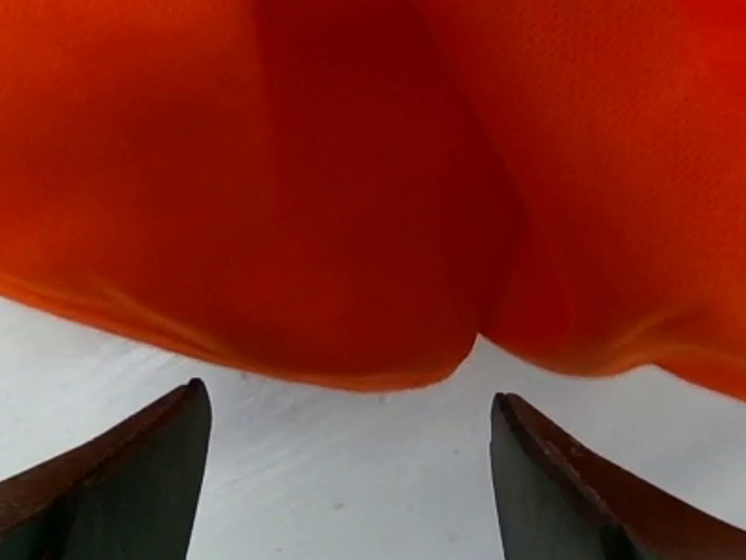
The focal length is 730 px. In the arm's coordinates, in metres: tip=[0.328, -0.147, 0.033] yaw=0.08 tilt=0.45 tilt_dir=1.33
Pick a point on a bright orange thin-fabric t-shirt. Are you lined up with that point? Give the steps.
Bright orange thin-fabric t-shirt: pixel (328, 127)
Where the gripper would land: (345, 394)
Error right in the image ≈ -0.003 m
Error up in the image ≈ 0.055 m
Image right, in the arm's axes = (cos(yaw), sin(yaw)) = (cos(0.08), sin(0.08)) = (0.997, 0.080)
Image up, in the arm's axes = (-sin(yaw), cos(yaw)) = (-0.080, 0.997)
Move = error right × image right + error up × image up = -0.003 × (0.997, 0.080) + 0.055 × (-0.080, 0.997) = (-0.007, 0.055) m
New position = tip + move = (0.328, -0.147) + (-0.007, 0.055) = (0.321, -0.092) m
Length of the move = √((-0.007)² + 0.055²) = 0.055 m
Lined up (within 0.02 m)? 0.055 ≥ 0.02, so no
